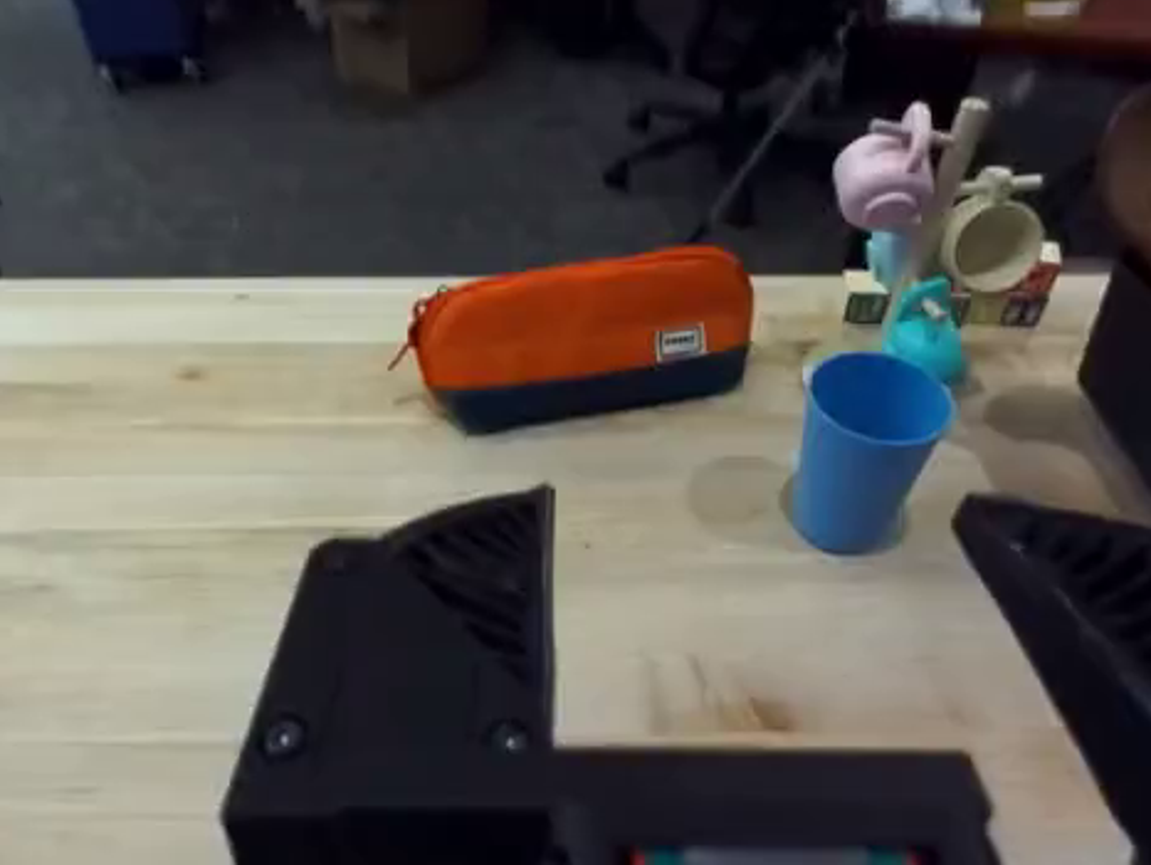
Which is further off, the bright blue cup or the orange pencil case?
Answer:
Comparing the orange pencil case and the bright blue cup, the more distant object is the orange pencil case.
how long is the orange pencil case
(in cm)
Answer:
The maximum extent of the orange pencil case is roughly 23.0 centimetres.
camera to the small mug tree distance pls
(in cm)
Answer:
From the lens, the small mug tree is about 55.4 centimetres away.
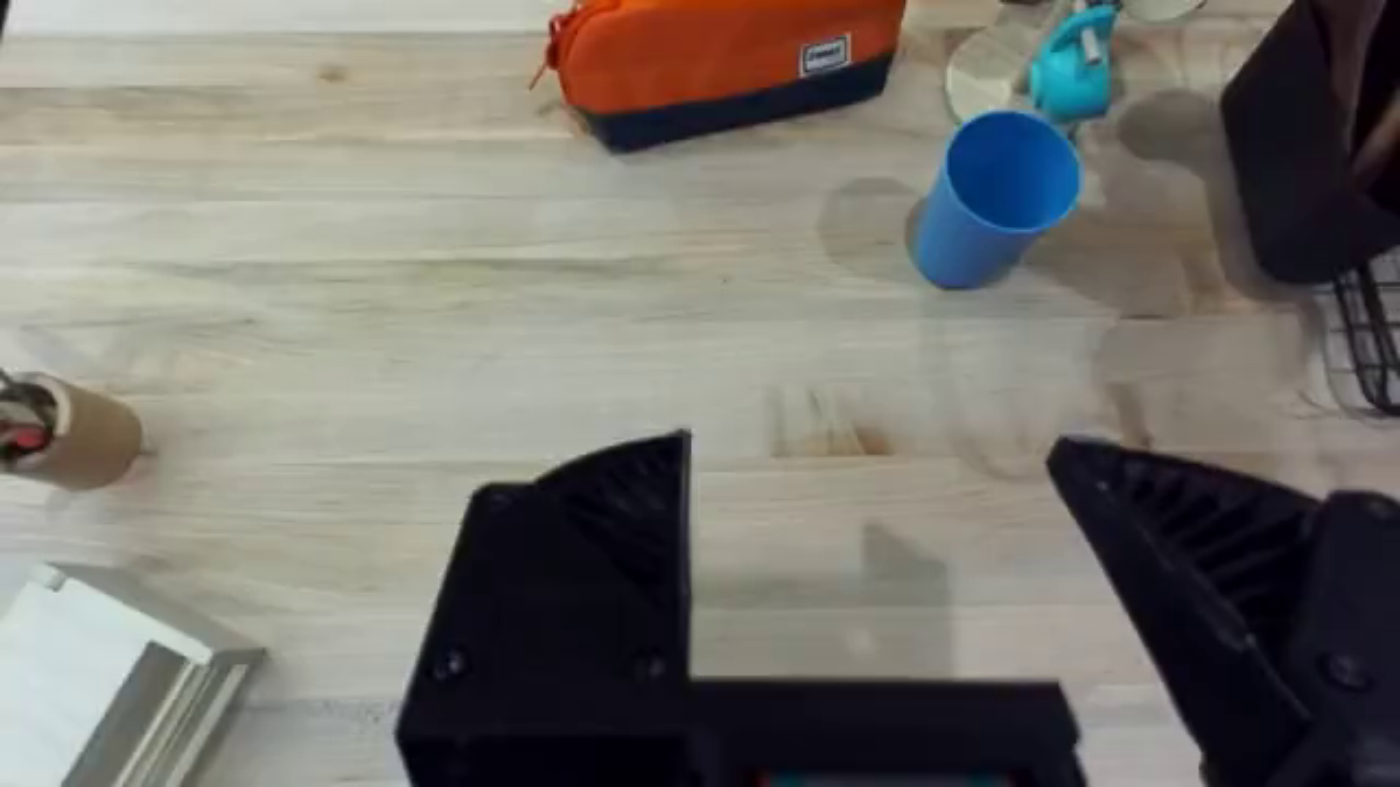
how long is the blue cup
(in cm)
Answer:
The maximum extent of the blue cup is roughly 11.6 centimetres.
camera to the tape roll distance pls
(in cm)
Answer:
From the lens, the tape roll is about 45.6 centimetres away.
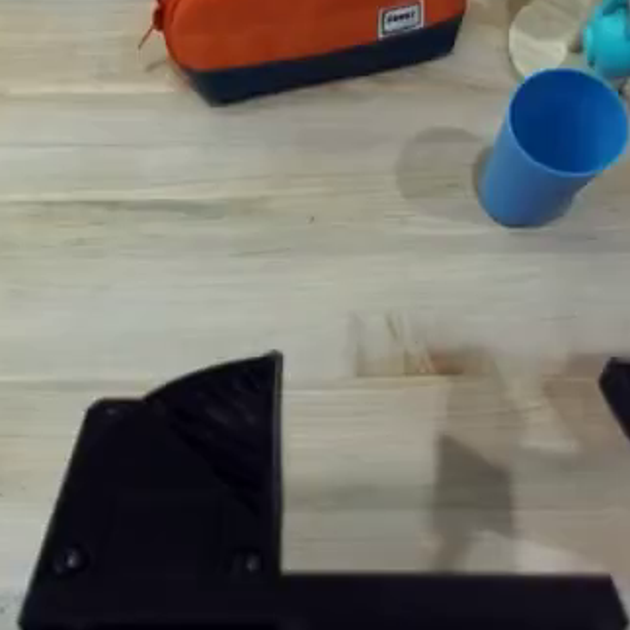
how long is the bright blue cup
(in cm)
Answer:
The maximum extent of the bright blue cup is roughly 11.3 centimetres.
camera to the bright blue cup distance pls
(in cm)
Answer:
From the lens, the bright blue cup is about 50.6 centimetres away.
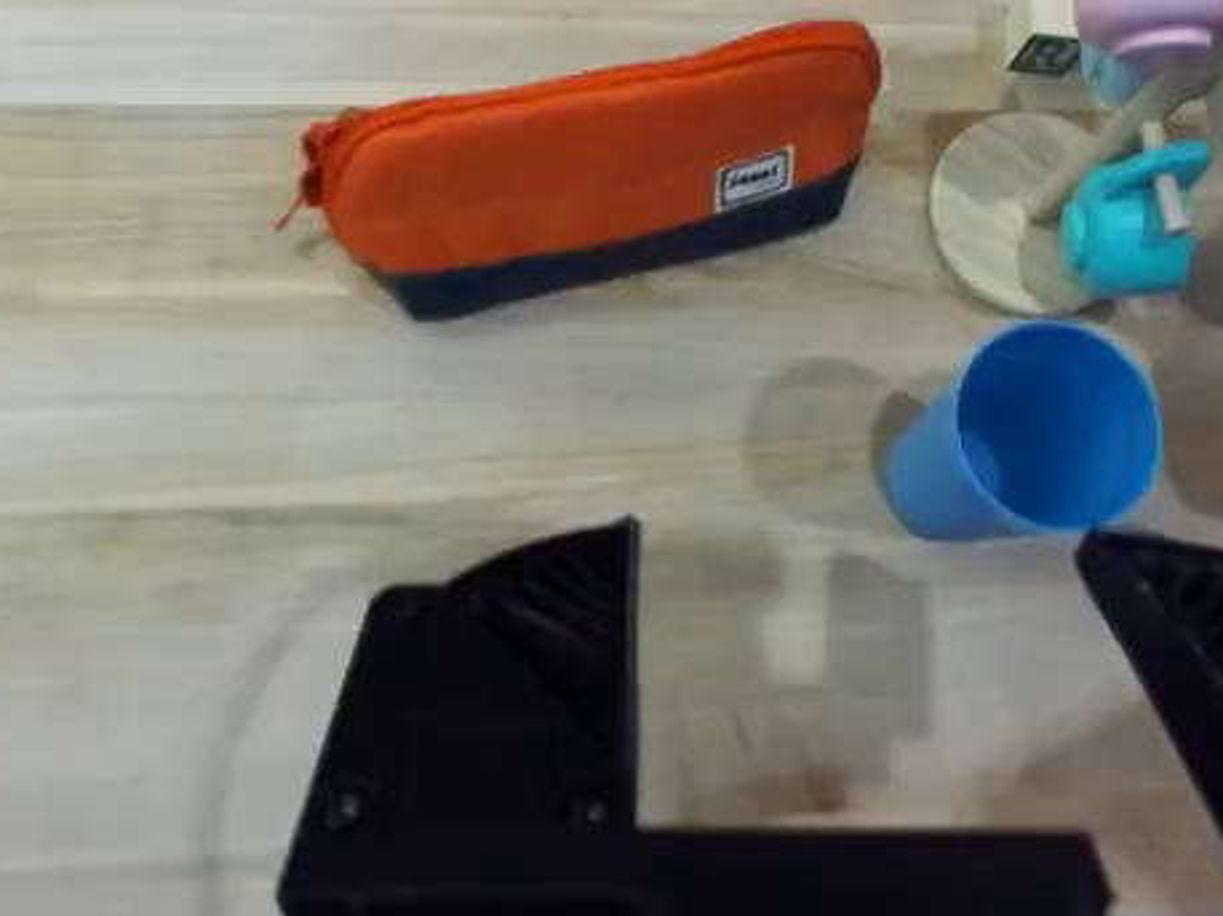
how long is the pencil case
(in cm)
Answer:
The maximum extent of the pencil case is roughly 23.4 centimetres.
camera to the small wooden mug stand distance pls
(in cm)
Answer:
From the lens, the small wooden mug stand is about 45.8 centimetres away.
